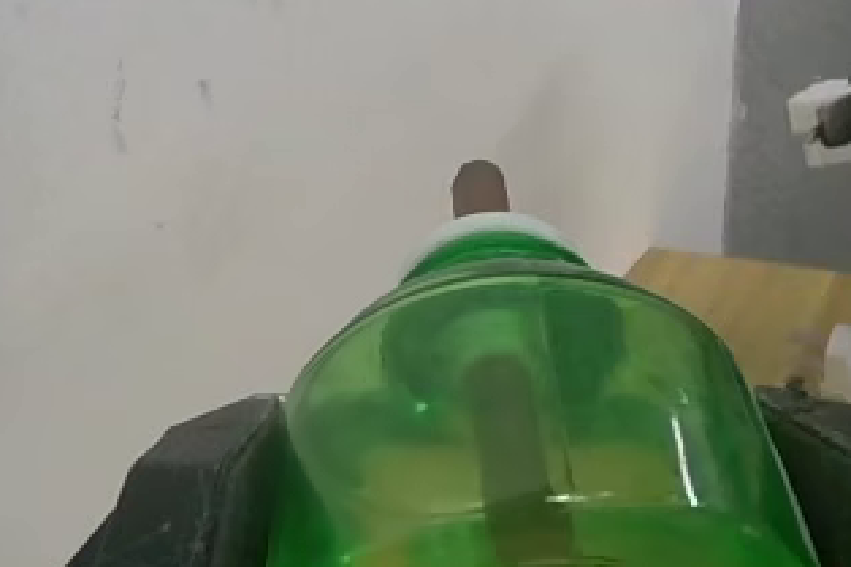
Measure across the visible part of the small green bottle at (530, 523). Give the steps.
True size ≈ 3.9 cm
Edges: (281, 494), (811, 557)
Apparent size = √((811 − 281)² + (557 − 494)²) = 534 px
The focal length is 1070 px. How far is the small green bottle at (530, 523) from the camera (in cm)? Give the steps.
Distance = focal length × true size / apparent size = 1070 × 3.9 / 534 = 7.8 cm
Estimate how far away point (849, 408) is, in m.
0.086
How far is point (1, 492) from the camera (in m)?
0.212
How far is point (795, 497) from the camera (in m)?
0.082
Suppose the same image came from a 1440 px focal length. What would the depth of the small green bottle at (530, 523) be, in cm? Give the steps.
Distance = focal length × true size / apparent size = 1440 × 3.9 / 534 = 10.5 cm
